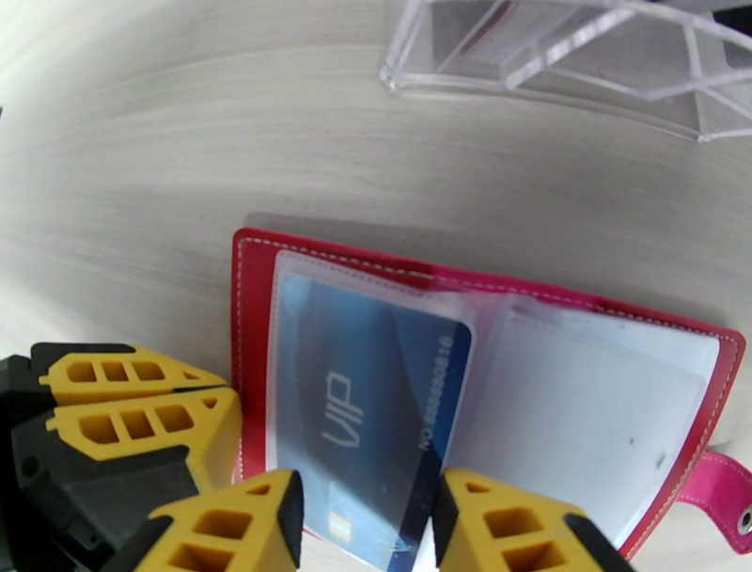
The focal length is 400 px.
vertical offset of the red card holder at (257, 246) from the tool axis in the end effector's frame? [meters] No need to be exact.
up by 0.05 meters
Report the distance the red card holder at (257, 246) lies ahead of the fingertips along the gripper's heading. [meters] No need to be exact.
0.04 meters
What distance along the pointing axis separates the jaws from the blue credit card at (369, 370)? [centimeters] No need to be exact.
2 centimeters
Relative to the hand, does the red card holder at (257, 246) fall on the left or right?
left
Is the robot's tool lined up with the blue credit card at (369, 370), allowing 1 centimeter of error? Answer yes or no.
no
